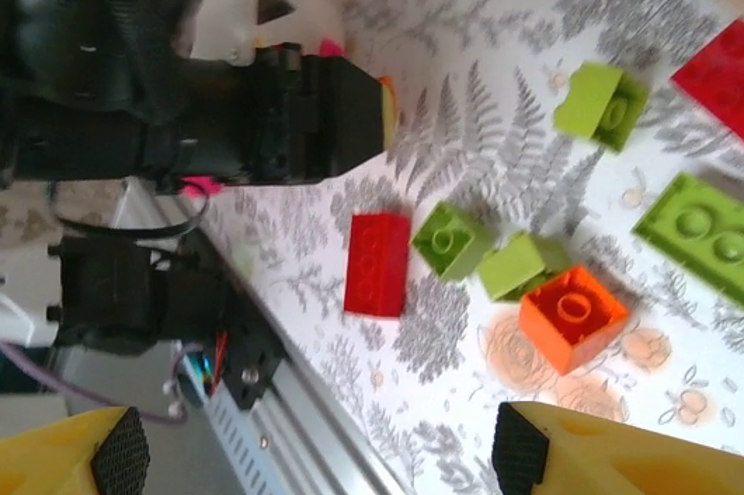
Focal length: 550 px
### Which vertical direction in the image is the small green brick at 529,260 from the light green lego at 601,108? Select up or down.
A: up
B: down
B

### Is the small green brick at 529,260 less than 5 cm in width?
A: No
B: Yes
B

